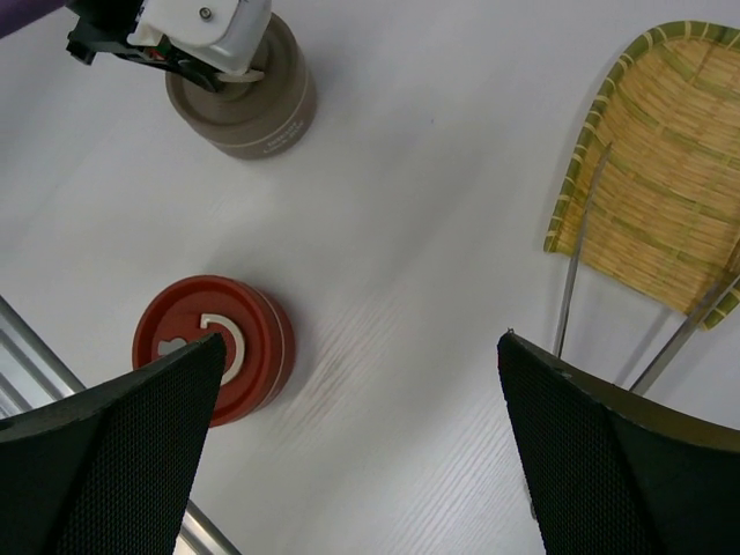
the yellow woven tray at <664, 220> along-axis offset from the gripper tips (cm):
17.3
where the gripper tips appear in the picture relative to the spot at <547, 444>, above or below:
above
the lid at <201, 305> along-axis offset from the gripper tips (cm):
13.0
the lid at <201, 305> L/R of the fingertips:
left
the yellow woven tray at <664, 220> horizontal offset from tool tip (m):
0.228 right
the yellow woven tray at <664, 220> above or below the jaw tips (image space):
above
